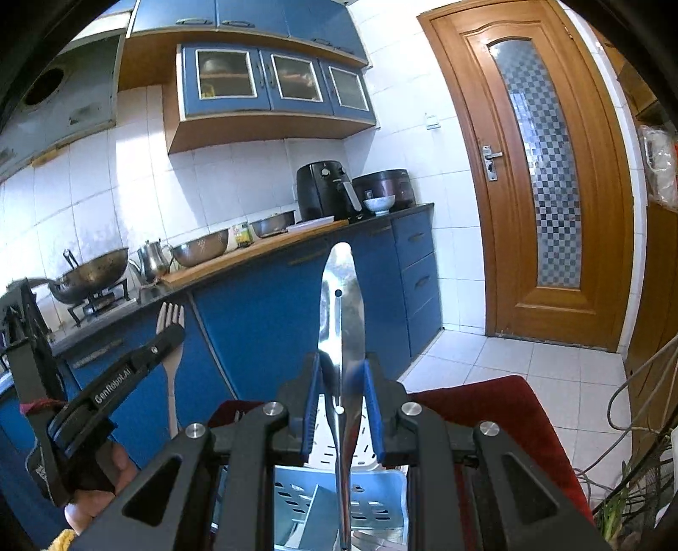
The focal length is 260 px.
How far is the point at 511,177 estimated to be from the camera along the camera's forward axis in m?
0.961

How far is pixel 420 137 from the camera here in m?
1.196

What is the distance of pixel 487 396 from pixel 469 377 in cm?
92.4

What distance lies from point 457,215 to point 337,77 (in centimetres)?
101.5

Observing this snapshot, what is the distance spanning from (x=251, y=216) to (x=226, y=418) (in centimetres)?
99.2

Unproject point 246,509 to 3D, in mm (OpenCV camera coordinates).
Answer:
(-21, 49, 41)

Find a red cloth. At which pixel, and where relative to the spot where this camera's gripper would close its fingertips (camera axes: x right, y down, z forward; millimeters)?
[487,407], offset (215, 128, 181)

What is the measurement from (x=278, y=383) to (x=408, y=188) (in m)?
1.124

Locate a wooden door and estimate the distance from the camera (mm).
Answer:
(539, 169), 847 mm

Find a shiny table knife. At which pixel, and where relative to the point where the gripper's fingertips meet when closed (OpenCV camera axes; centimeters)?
[341, 305], offset (0.0, -3.1, -0.5)

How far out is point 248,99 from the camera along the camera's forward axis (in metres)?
0.759

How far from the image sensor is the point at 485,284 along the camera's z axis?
127.1 cm

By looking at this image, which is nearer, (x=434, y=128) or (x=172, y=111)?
(x=172, y=111)

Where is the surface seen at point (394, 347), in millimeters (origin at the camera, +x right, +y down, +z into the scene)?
(258, 251, 1193)

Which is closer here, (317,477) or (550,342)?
(317,477)

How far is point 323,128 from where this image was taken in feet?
3.993

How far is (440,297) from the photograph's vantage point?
4.992 feet

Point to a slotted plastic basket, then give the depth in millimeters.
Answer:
(376, 487), 142 millimeters

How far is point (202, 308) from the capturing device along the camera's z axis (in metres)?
0.577

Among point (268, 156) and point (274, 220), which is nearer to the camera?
point (274, 220)

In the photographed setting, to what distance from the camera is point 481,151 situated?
1.005 meters

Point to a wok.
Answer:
(93, 272)
